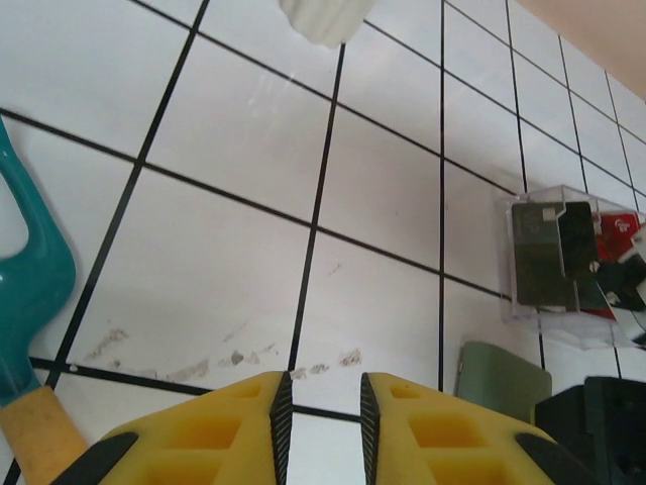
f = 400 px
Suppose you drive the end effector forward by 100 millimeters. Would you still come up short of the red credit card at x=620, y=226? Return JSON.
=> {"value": true}
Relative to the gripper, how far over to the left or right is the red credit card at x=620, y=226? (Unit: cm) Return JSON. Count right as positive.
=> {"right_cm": 23}
